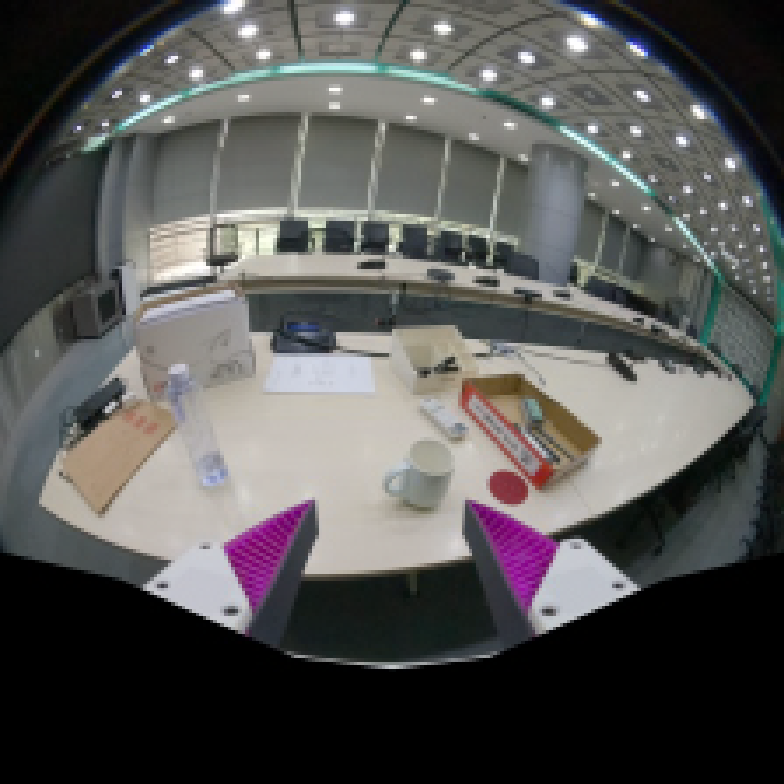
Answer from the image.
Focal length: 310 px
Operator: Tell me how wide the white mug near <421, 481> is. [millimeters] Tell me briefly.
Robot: 106 mm
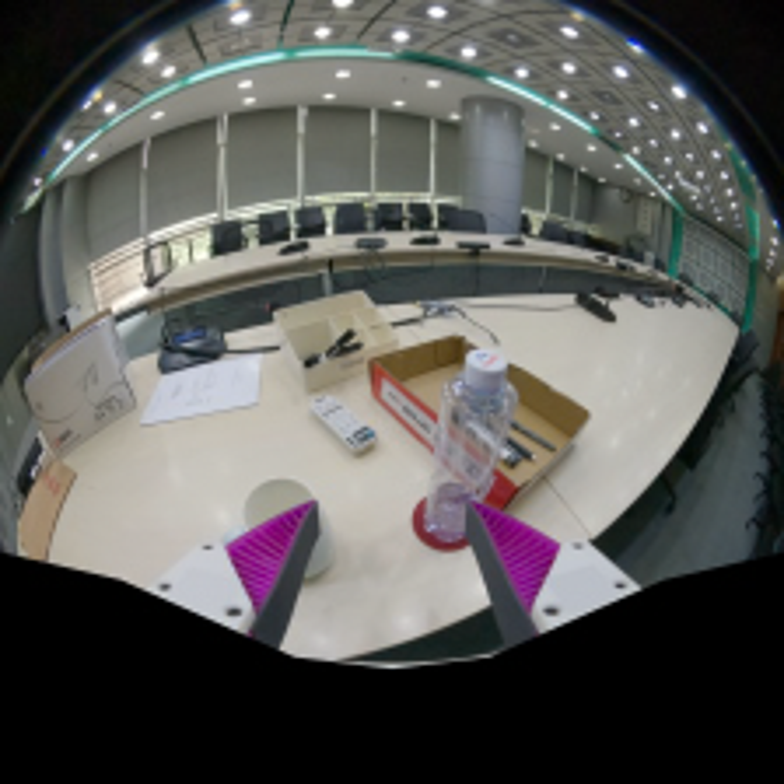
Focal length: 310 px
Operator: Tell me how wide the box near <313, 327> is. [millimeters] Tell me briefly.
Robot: 217 mm
